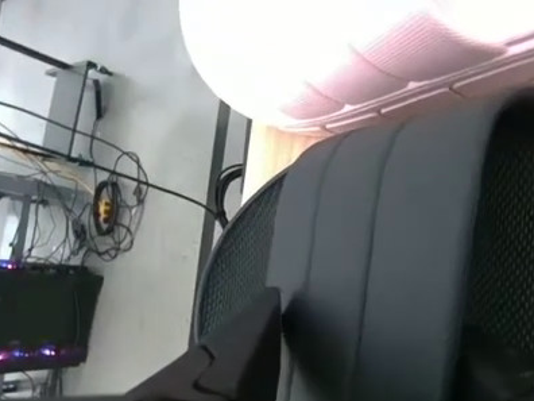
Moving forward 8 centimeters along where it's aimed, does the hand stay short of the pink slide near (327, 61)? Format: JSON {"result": false}
